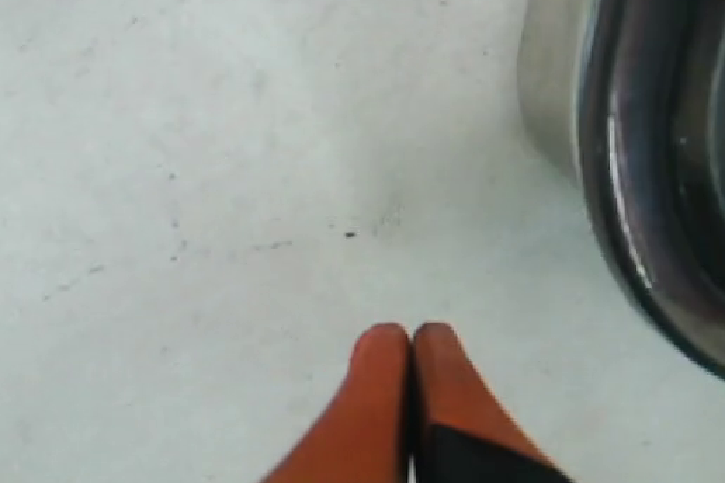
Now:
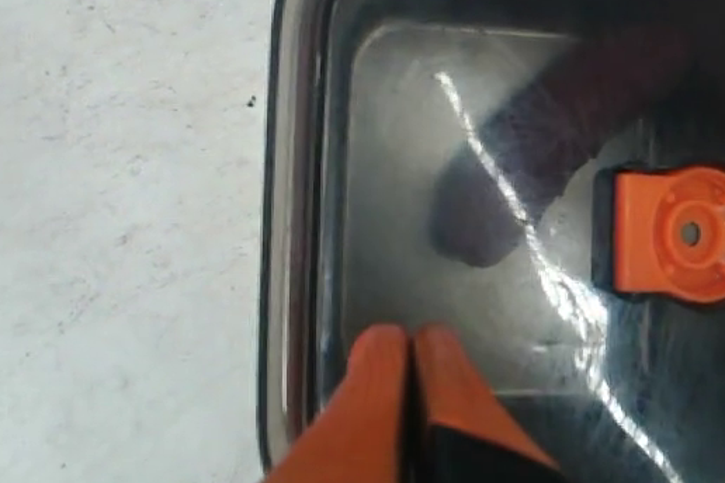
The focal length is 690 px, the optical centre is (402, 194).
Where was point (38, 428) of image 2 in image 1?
[143, 123]
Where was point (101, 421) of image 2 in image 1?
[225, 128]
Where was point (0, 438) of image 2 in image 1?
[92, 128]
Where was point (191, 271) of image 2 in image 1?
out of view
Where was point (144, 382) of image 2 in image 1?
[282, 86]
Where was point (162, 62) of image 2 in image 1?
out of view
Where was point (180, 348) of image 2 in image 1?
[333, 49]
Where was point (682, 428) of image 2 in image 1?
out of view
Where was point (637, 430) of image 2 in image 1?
out of view
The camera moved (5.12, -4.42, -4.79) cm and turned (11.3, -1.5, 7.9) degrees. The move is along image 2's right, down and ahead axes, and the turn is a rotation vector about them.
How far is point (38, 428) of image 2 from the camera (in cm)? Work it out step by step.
Same point in image 1: (143, 123)
Lens distortion: small
With the camera's turn undone = (143, 123) rotated by (-11.3, 1.5, -7.9) degrees = (164, 294)
Shift in y = 294 - 428 = -134 px
Pixels from centre = 294 - 194 = 100 px
Depth = (focal length * move down - pixels from centre * move ahead) / shift = (690 * (-4.42) - 100 * (-4.79)) / (-134) = (-3049.8 - (-479)) / (-134) = -2570.8 / (-134) = 19.2 cm
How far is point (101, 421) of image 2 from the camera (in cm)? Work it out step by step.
Same point in image 1: (225, 128)
Lens distortion: small
With the camera's turn undone = (225, 128) rotated by (-11.3, 1.5, -7.9) degrees = (245, 288)
Shift in x = 245 - 101 = 144 px
Pixels from centre = 245 - 402 = -157 px
Depth = (focal length * move right - pixels from centre * move ahead) / shift = (690 * 5.12 - (-157) * (-4.79)) / 144 = (3532.8 - 752.03) / 144 = 2780.77 / 144 = 19.3 cm
